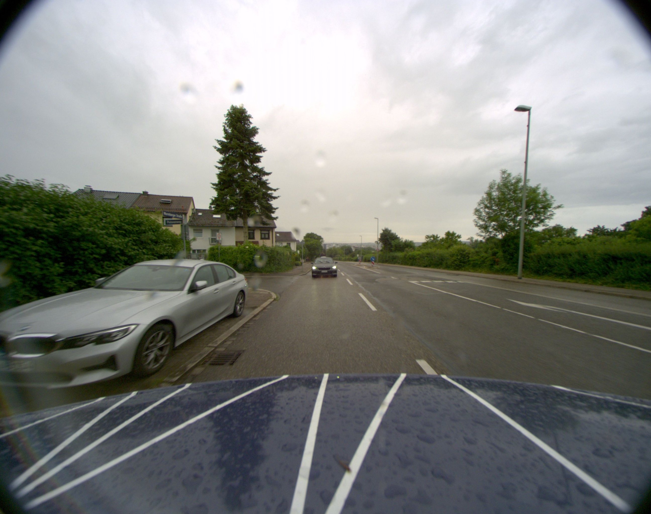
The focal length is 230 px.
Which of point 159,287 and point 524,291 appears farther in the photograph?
point 524,291

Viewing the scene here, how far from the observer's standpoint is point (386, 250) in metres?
52.2

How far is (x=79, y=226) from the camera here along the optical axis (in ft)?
19.5

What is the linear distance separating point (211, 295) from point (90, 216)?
578 centimetres

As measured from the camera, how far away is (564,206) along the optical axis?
574 inches

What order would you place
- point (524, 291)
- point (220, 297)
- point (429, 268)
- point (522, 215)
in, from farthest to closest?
point (429, 268) → point (522, 215) → point (524, 291) → point (220, 297)

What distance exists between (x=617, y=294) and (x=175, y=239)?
1858 cm

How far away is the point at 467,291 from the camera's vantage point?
989cm

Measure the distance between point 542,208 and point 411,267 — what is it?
15.7 m

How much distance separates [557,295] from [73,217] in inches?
681

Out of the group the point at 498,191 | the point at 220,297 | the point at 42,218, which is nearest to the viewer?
the point at 220,297

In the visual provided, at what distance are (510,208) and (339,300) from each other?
1456 centimetres

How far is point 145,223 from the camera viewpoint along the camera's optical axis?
29.1 feet

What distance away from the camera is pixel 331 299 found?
8.82 metres

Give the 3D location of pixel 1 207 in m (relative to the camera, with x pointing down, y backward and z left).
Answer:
(-1.12, -4.91, 6.99)

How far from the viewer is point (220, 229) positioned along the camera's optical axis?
32200 mm

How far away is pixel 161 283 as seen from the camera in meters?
4.88

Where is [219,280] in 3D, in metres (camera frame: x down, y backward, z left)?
(0.53, -5.76, 2.71)

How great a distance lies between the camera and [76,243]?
627 centimetres

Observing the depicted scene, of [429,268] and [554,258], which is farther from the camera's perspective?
[429,268]

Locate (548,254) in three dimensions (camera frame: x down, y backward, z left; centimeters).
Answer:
(-31, -1399, -1358)

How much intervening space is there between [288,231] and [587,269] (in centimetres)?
6646

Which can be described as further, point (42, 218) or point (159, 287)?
point (42, 218)
